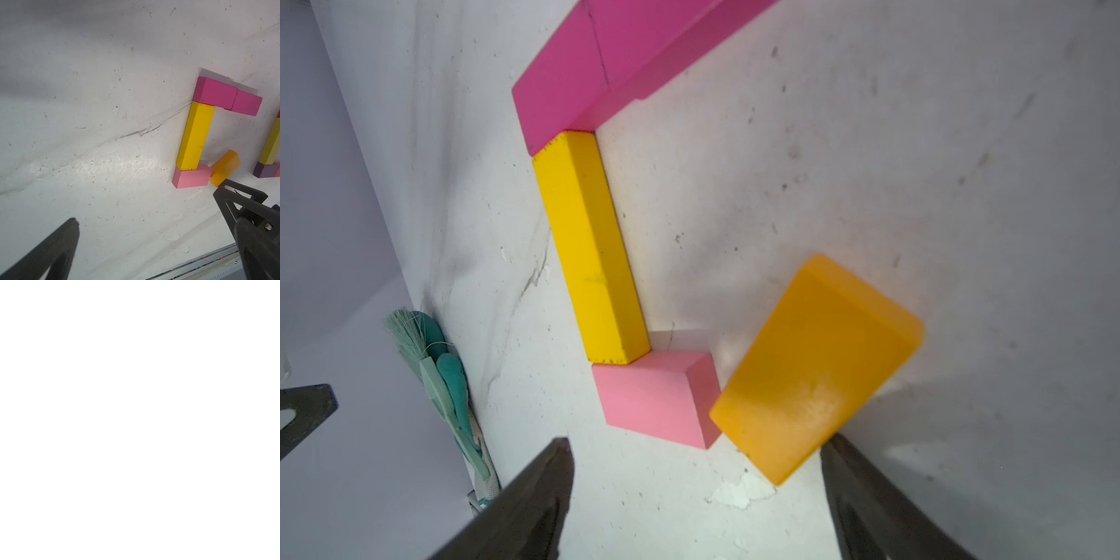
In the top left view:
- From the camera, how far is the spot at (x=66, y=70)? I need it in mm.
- Looks like 146 millimeters.
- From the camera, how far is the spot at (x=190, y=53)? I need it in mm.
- Looks like 174 millimeters.
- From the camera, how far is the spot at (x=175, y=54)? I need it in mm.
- Looks like 169 millimeters.
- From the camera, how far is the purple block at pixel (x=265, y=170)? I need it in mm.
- Looks like 291 millimeters.
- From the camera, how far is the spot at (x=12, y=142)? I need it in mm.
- Looks like 155 millimeters.
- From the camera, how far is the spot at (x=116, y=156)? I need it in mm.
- Looks like 191 millimeters.
